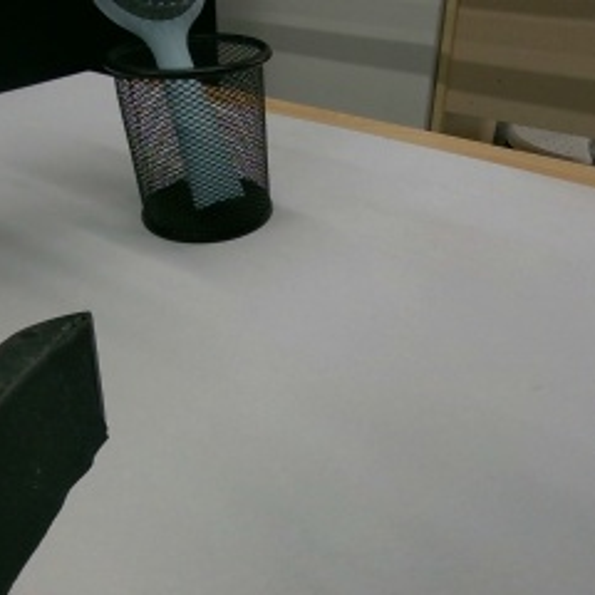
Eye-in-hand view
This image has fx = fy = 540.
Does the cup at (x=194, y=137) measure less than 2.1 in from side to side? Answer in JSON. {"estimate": false}
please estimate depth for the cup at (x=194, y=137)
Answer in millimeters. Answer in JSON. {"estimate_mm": 284}
